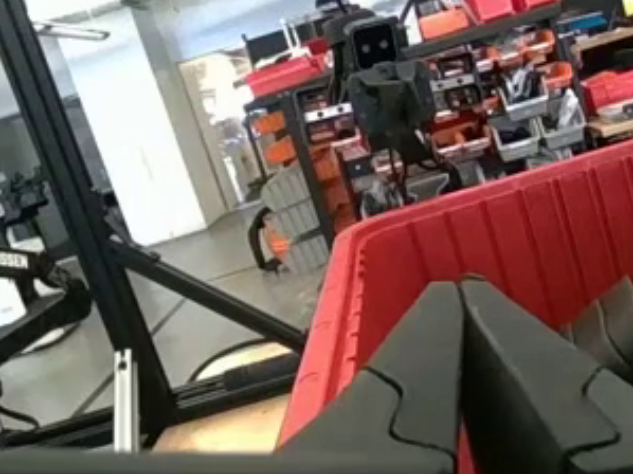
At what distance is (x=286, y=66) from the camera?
255.8 cm

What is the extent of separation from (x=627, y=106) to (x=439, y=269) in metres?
1.889

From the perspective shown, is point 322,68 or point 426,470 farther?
point 322,68

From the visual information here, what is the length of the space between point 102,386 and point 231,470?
11.870 ft

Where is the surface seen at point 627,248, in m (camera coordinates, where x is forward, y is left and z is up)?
(0.558, -0.265, -0.010)

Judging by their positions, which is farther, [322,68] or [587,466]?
[322,68]

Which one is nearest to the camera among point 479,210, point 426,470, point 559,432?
point 426,470

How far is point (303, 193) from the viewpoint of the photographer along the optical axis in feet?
8.873

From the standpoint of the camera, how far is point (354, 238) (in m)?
0.542

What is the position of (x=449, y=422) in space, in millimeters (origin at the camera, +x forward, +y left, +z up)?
(62, -12, -17)

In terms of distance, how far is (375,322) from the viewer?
409mm

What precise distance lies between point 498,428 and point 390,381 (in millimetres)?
18

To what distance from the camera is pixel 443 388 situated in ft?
0.225

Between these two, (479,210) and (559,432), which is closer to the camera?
(559,432)

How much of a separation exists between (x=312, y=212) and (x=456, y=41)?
0.893m

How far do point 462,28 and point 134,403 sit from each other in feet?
5.797

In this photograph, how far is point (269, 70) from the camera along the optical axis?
101.63 inches

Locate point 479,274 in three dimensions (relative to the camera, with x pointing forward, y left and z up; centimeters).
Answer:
(57.4, -13.9, -3.1)

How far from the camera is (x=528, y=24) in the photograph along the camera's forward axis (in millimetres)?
2114

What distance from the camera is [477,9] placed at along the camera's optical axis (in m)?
2.143

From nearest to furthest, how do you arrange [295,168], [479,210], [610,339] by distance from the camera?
[610,339] < [479,210] < [295,168]

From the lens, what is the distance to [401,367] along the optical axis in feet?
0.242
